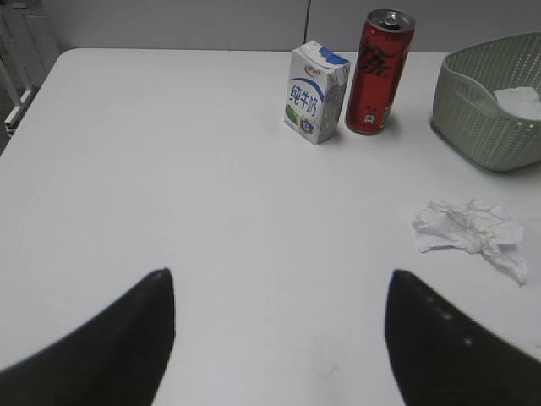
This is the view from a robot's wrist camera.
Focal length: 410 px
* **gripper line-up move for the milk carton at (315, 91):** right by 0.05 m and up by 0.01 m
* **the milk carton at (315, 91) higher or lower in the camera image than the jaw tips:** higher
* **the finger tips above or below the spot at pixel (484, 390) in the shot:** above
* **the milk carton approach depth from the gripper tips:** 0.37 m
